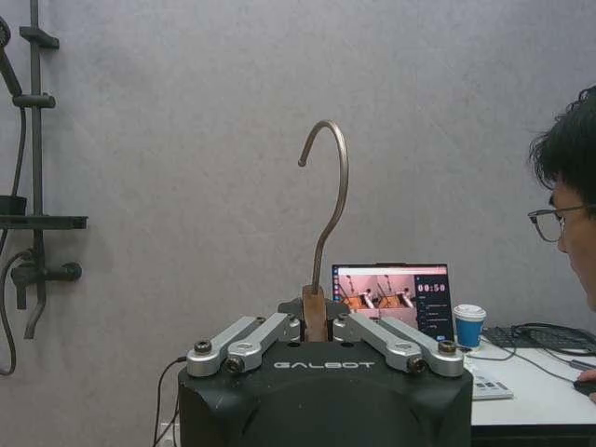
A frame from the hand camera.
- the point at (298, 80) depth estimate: 1167 mm.
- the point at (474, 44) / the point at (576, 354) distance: 996 mm.
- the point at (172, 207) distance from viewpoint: 1173 mm.
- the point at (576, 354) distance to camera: 1041 mm.
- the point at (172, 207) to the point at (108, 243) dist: 239 mm.
